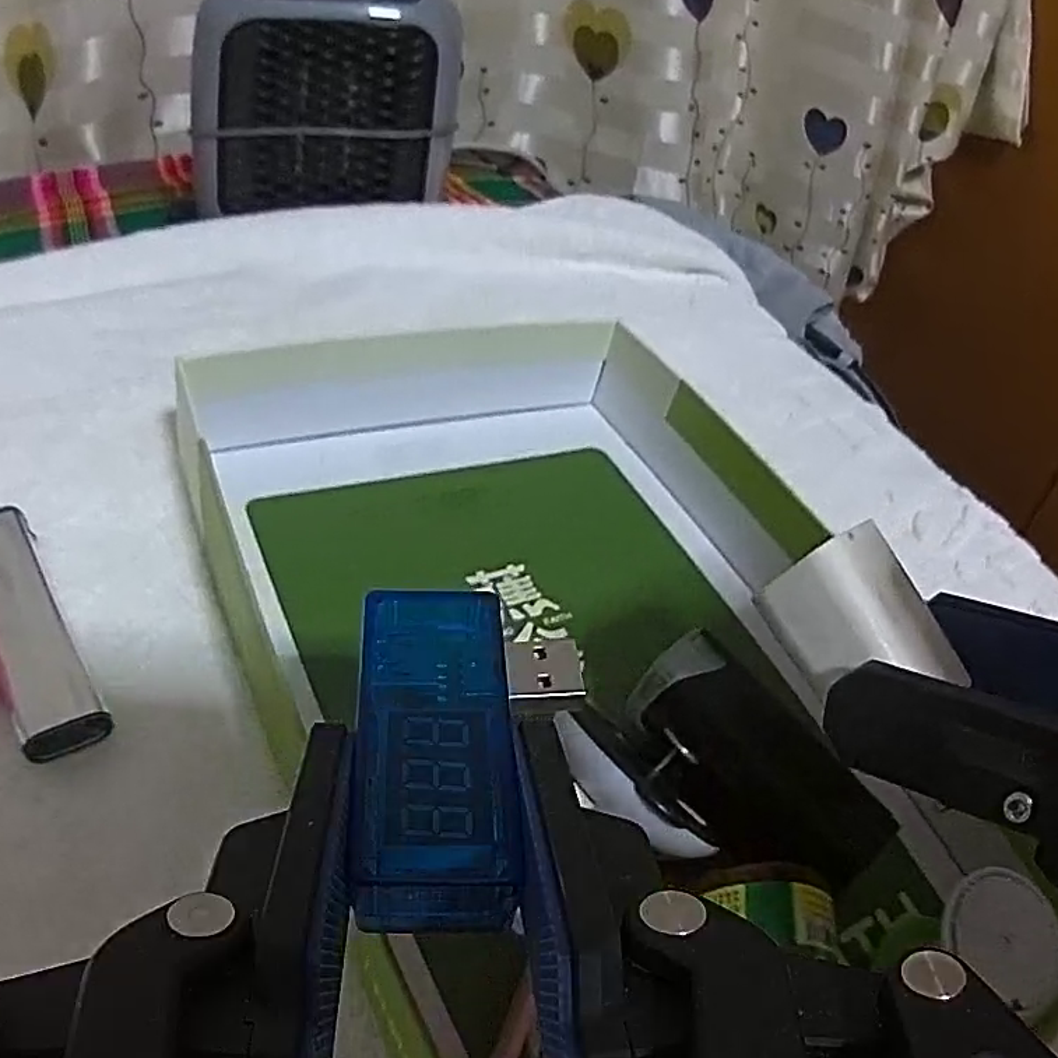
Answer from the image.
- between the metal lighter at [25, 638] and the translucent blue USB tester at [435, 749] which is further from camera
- The metal lighter
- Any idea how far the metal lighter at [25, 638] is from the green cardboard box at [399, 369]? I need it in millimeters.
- 132 millimeters
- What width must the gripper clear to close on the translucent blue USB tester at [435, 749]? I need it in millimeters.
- 21 millimeters
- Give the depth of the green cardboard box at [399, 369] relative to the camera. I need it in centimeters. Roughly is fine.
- 25 centimeters
